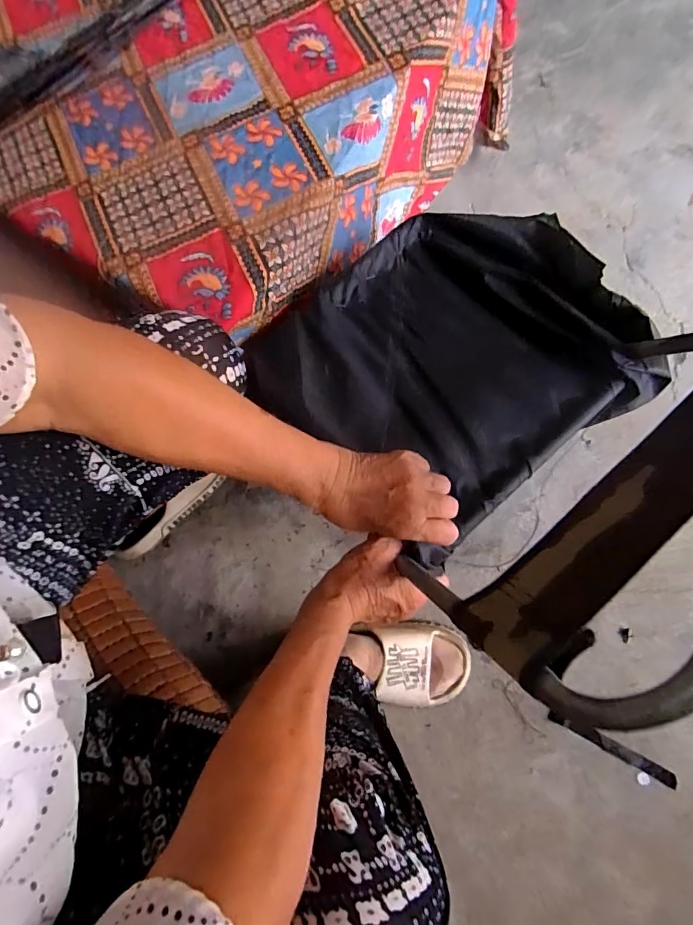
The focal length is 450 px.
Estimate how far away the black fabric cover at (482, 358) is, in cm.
46.5
